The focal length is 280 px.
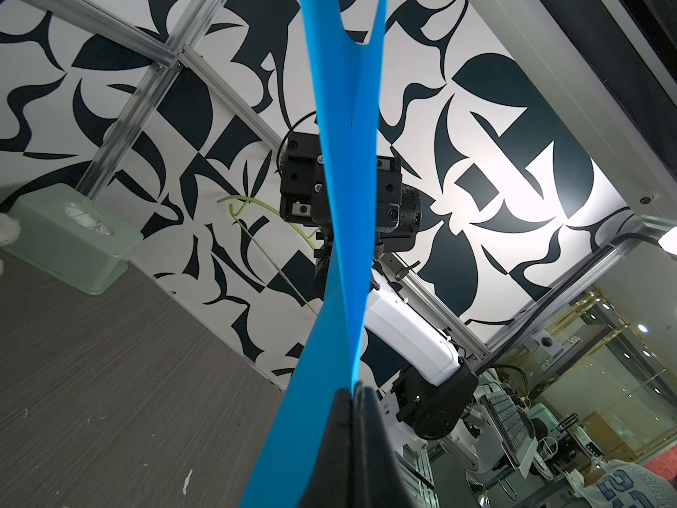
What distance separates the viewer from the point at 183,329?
70.7 centimetres

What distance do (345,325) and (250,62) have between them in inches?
29.22

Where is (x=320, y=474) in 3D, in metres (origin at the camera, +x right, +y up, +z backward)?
(-0.004, -0.045, -0.063)

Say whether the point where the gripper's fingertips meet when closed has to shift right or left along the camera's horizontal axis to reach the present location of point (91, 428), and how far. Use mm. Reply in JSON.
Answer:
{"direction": "left", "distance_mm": 387}

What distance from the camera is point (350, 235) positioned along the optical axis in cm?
8.1

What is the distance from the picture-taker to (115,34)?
1.663 feet

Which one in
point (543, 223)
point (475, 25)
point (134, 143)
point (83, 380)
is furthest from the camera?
point (134, 143)

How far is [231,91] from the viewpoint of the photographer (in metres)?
0.654

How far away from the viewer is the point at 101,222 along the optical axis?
618 mm

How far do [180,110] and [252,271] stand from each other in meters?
0.409

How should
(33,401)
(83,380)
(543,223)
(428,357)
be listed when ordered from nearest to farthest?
(428,357)
(33,401)
(83,380)
(543,223)

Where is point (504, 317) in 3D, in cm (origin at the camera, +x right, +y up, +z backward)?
(44.0, -15.7, -73.9)

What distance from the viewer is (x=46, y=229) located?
541 mm

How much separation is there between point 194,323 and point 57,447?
1.088 feet

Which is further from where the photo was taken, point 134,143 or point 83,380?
point 134,143

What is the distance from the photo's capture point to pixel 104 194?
0.756 metres

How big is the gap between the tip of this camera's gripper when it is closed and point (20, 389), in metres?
0.592

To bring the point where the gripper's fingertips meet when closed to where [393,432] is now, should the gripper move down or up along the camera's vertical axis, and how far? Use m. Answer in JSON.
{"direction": "down", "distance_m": 0.189}

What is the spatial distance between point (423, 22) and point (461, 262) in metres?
0.523

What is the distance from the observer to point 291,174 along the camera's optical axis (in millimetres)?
224

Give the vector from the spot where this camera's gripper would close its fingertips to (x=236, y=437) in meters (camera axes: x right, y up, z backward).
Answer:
(-0.217, -0.314, -0.520)

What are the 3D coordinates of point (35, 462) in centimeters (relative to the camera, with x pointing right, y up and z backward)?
(-40.0, -25.8, -39.9)

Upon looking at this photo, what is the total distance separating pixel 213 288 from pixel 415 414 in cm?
62.3

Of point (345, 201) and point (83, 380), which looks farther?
point (83, 380)

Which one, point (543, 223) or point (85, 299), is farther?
point (543, 223)

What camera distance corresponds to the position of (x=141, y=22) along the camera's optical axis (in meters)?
0.546

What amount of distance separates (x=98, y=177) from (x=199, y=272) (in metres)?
0.321
